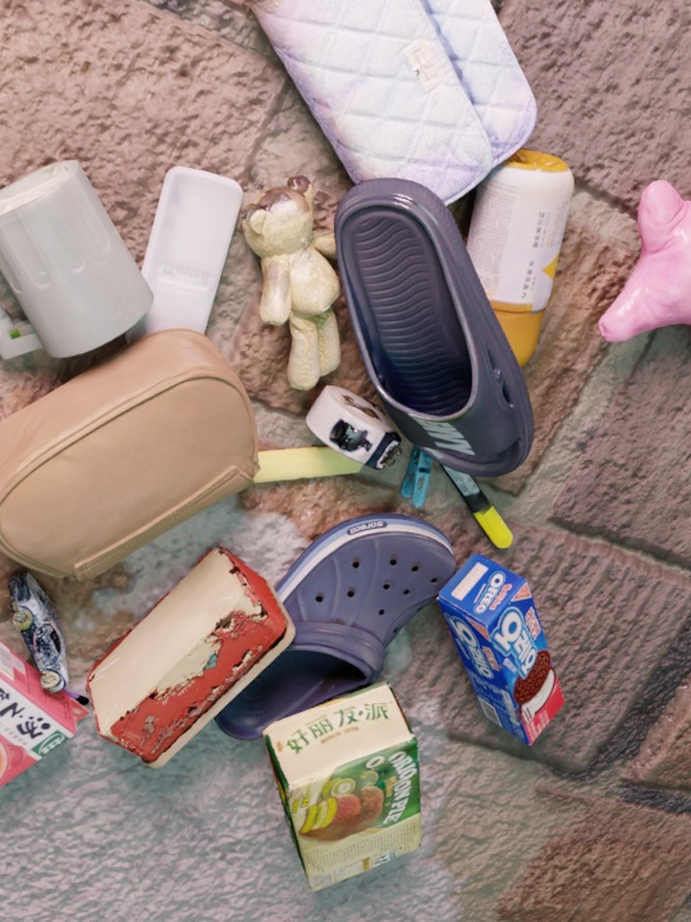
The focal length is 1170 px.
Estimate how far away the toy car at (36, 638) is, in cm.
92.1
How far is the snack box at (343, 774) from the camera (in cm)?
102.3
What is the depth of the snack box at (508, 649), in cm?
101.5
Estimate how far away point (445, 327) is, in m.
0.800
